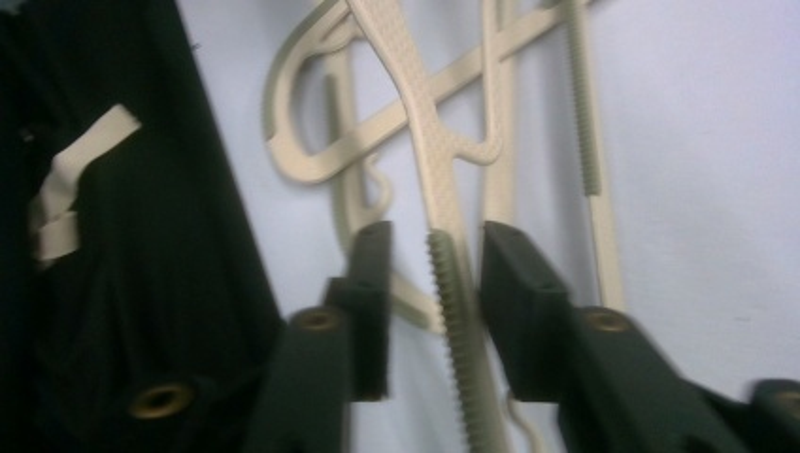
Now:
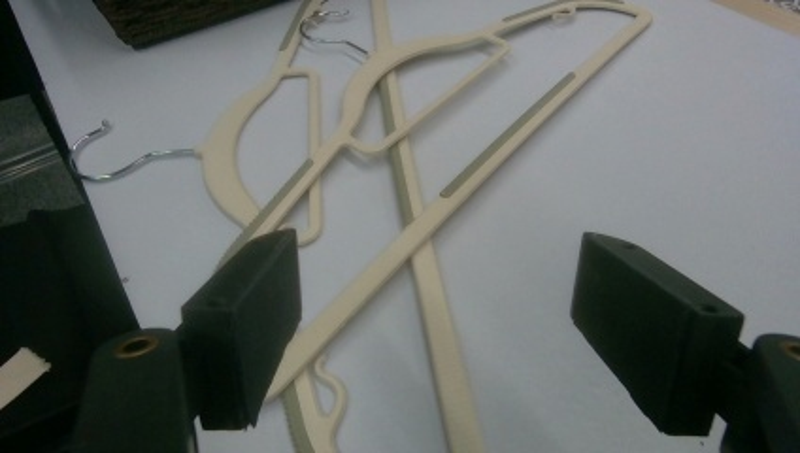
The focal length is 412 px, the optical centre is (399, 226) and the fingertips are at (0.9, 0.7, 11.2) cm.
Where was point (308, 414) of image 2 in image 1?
[353, 204]
